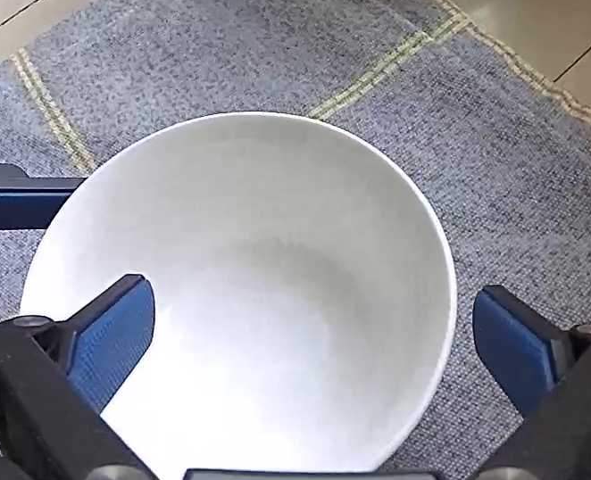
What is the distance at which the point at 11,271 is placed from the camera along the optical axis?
23.0cm

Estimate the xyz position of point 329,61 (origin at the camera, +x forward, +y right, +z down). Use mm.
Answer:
(253, 13, -70)

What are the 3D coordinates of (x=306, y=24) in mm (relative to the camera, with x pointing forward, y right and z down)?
(259, 4, -87)

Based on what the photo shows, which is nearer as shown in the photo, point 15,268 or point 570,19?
point 15,268

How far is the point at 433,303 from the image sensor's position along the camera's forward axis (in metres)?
0.152

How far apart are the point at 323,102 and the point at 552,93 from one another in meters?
0.087

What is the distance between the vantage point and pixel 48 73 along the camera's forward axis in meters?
0.268

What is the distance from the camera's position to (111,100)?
0.842 feet

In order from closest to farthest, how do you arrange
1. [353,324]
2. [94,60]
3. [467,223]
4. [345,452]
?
[345,452] → [353,324] → [467,223] → [94,60]

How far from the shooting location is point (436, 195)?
224mm

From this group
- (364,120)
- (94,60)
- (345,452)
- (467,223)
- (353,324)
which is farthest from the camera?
(94,60)

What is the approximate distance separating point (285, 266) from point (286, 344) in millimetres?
23

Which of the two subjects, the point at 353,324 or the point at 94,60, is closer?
the point at 353,324

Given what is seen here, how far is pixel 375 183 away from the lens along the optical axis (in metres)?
0.171

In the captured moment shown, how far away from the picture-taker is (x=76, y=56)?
0.886 ft

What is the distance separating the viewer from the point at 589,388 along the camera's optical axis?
3.11 inches

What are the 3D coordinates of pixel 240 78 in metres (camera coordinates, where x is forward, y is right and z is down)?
(0.256, -0.022, -0.063)

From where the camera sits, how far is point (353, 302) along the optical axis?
7.25 inches

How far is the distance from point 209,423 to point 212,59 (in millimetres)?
153

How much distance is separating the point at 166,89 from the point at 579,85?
0.541ft

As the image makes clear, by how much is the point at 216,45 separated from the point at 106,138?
2.37 inches

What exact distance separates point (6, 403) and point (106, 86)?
8.01 inches

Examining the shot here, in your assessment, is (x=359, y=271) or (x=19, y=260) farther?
(x=19, y=260)
